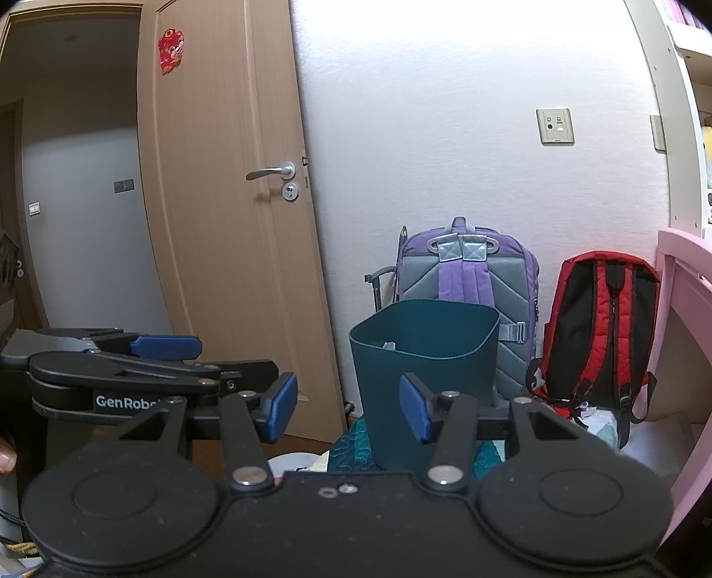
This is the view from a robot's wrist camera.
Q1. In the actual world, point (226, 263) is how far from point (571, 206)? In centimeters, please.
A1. 106.8

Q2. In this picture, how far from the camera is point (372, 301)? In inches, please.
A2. 41.1

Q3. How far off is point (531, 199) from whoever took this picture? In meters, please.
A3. 0.677

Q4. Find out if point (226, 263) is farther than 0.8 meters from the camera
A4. yes

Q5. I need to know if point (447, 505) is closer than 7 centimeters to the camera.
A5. yes

